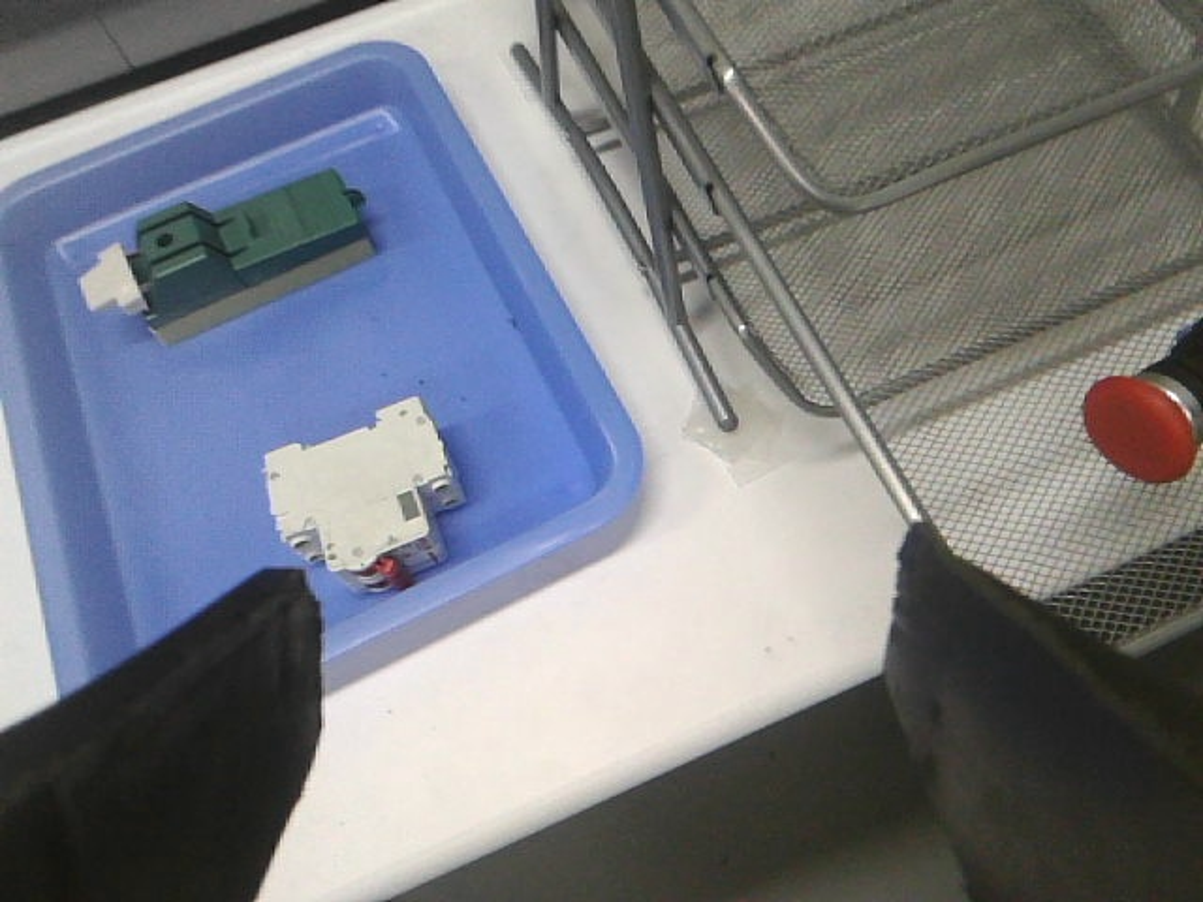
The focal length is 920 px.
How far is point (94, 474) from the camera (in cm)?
44.8
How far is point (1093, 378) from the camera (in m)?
0.423
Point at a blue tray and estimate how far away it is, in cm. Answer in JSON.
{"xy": [143, 436], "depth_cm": 45.9}
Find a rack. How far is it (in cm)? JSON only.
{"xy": [809, 179], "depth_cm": 29.3}
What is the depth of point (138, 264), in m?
0.463
